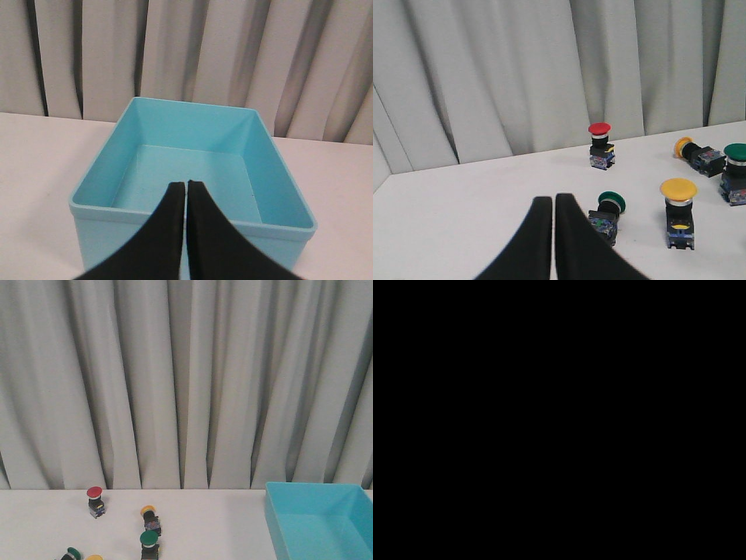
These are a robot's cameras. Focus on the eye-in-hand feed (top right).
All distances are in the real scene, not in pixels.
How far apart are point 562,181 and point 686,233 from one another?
0.237 m

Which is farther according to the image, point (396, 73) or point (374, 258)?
point (396, 73)

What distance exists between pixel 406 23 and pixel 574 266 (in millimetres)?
613

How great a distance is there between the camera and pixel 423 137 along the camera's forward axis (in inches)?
25.90

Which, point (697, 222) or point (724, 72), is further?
point (724, 72)

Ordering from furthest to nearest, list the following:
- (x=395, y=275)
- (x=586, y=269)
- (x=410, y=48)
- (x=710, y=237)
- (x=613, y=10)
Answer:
(x=410, y=48) → (x=613, y=10) → (x=395, y=275) → (x=710, y=237) → (x=586, y=269)

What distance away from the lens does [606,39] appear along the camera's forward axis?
57.0 centimetres

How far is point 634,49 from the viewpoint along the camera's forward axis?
1.932 feet

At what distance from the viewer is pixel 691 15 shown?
563mm

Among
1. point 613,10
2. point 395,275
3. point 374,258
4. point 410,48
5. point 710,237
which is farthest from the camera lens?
point 410,48

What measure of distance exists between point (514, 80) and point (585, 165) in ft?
0.699

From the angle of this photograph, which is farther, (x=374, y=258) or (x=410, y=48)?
(x=410, y=48)

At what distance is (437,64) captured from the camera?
0.586 metres

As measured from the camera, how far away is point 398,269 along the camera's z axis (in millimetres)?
430

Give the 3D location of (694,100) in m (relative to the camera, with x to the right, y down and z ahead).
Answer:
(0.266, -0.078, 0.646)

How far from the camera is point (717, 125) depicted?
0.662 metres

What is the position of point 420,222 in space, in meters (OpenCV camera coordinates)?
(-0.217, 0.128, 0.520)

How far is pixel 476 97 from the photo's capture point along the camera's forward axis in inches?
24.46

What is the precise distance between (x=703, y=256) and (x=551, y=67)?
389 mm

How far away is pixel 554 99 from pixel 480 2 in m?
0.212

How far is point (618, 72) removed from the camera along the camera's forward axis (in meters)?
0.601

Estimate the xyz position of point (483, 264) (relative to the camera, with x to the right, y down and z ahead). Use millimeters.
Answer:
(-93, 153, 410)

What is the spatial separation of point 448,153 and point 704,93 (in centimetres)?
52.7
